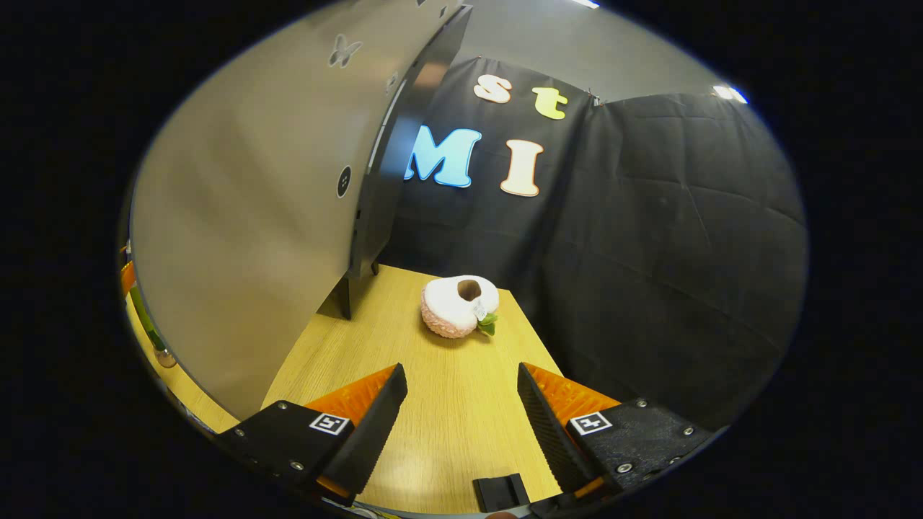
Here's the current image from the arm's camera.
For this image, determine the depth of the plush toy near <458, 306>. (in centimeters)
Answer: 44 centimeters.
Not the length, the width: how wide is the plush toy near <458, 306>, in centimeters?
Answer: 17 centimeters.
